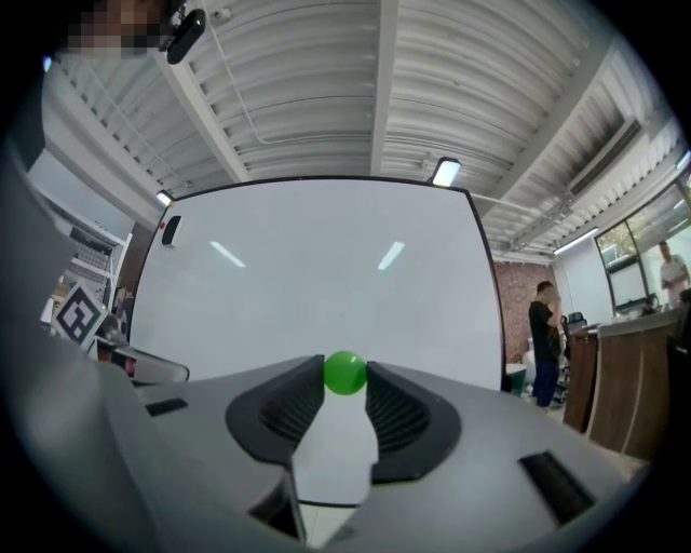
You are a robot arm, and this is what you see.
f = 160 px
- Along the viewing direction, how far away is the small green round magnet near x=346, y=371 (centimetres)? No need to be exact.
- 10 centimetres.
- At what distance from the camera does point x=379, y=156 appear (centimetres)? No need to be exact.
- Depth: 133 centimetres.
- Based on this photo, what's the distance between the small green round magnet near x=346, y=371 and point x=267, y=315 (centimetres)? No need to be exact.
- It comes to 30 centimetres.
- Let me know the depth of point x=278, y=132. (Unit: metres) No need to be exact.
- The depth is 1.25 metres.
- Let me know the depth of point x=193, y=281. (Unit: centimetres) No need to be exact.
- It's roughly 37 centimetres from the lens.
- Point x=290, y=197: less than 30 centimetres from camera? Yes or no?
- no
